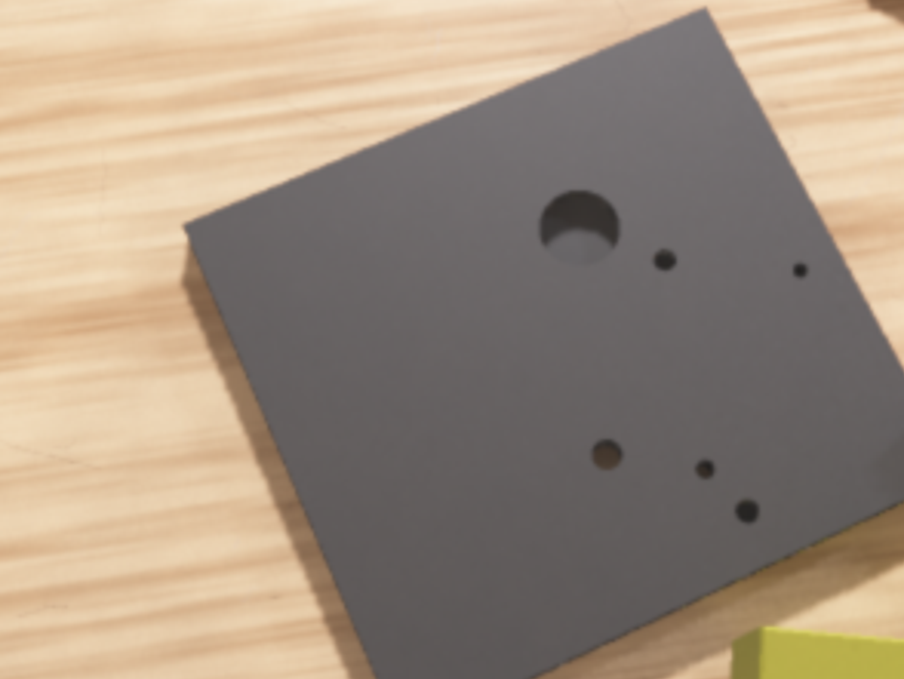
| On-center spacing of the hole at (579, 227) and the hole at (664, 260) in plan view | 2.5 cm |
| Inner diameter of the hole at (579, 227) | 2.2 cm |
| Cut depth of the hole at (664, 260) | 0.4 cm |
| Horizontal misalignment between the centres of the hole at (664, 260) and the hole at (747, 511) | 7.2 cm |
